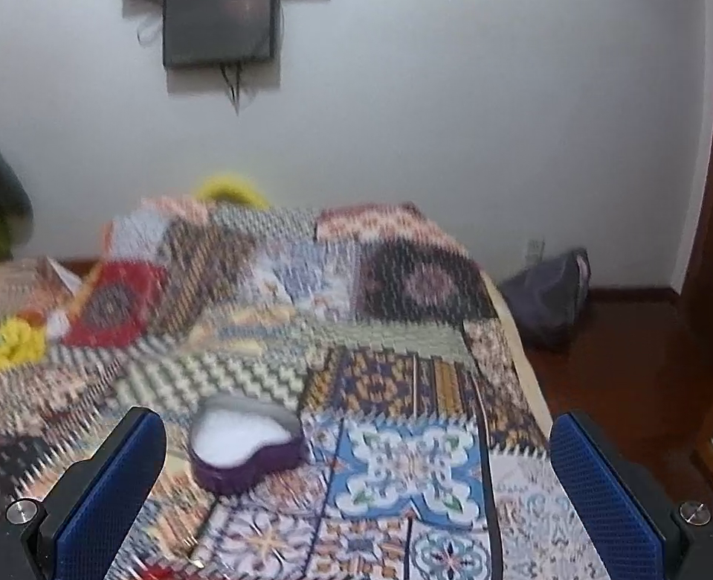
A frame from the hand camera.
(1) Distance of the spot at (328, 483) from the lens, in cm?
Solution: 35.7 cm.
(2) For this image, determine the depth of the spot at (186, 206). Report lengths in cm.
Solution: 97.1 cm.
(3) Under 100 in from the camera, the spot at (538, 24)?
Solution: Yep.
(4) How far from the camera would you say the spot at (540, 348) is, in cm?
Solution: 159.3 cm.
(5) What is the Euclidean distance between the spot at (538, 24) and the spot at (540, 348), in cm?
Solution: 120.8 cm.
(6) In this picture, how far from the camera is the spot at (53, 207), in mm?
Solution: 1580 mm.
